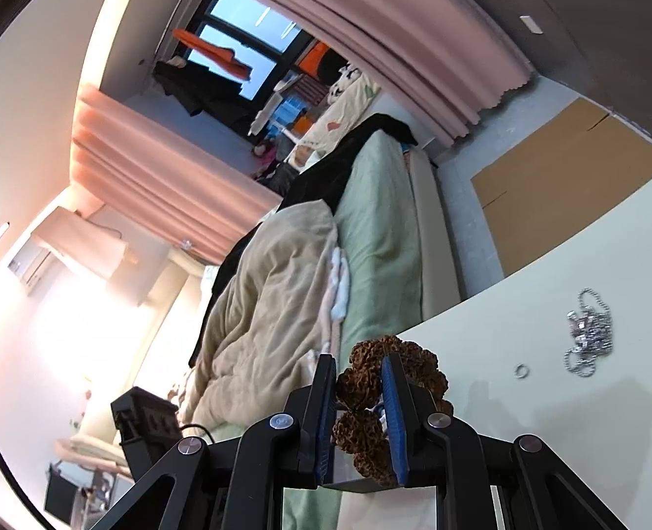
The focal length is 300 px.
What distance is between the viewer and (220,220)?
6.973ft

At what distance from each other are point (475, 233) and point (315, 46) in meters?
1.903

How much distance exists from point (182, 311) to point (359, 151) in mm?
1844

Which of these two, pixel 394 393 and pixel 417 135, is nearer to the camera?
pixel 394 393

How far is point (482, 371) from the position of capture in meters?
0.239

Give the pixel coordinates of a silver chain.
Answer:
[590, 336]

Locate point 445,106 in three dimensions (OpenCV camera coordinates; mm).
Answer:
(562, -794, 1263)

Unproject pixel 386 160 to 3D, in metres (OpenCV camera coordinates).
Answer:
(0.200, -0.364, 0.987)

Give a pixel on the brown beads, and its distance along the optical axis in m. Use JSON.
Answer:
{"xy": [357, 386], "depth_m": 0.118}

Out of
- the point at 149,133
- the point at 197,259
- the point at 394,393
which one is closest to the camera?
the point at 394,393

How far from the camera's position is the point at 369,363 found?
12.2cm

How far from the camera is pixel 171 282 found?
2.287 metres

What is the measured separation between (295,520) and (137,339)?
213.0 cm

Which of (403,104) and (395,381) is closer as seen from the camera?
(395,381)

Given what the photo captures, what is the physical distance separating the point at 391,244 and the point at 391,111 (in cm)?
106.8

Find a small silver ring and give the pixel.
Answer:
[520,369]

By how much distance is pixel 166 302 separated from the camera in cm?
219.2

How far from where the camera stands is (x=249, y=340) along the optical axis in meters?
0.714

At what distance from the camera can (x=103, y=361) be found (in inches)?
66.65

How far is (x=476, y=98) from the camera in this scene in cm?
123.1
